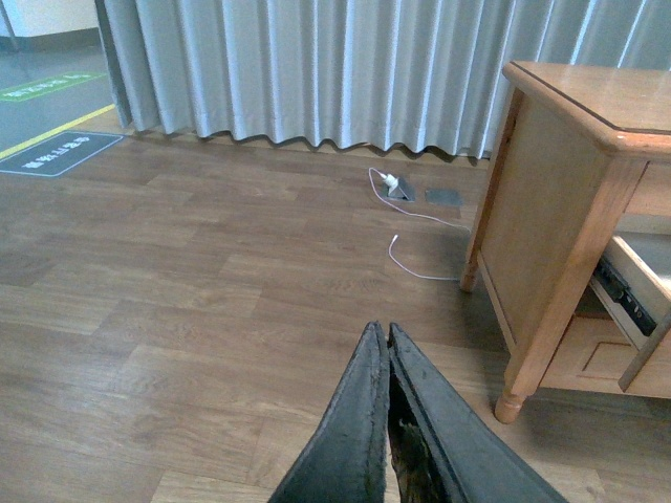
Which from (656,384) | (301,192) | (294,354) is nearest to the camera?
(656,384)

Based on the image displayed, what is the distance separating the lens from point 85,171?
1532mm

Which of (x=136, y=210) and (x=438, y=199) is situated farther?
(x=438, y=199)

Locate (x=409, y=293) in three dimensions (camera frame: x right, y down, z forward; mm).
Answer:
(181, 88, 1024)

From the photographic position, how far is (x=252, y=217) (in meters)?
1.30

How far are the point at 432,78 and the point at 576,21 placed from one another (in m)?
0.51

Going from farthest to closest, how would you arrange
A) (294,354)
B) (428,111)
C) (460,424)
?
(428,111)
(294,354)
(460,424)

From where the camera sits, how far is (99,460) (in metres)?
0.64

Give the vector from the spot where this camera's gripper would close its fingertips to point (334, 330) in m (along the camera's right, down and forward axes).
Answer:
(-0.010, 0.136, 0.806)

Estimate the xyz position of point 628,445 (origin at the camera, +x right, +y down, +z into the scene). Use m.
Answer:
(0.490, 0.315, 0.693)

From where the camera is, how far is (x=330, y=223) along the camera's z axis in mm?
1291

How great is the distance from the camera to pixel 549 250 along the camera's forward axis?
1.869 feet

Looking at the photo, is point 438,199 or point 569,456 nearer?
point 569,456

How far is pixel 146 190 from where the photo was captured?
1.42m

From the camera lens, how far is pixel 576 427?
2.362ft

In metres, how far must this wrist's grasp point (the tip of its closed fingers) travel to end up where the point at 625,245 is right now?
0.51

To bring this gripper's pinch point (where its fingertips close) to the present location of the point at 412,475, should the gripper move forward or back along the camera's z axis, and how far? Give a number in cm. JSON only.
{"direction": "back", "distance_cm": 3.2}

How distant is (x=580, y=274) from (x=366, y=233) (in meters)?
0.77

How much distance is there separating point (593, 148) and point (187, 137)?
1739 mm

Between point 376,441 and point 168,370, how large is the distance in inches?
32.47

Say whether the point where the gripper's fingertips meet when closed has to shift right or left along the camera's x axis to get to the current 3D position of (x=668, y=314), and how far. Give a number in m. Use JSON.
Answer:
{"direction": "right", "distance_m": 0.310}

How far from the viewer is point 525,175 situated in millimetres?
684

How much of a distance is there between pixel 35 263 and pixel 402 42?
1.40 metres

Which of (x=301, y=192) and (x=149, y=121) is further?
(x=149, y=121)

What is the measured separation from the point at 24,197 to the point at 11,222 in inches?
6.72

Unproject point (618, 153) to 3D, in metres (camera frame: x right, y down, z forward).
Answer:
(0.284, -0.105, 0.416)

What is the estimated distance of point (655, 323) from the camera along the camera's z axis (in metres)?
0.42
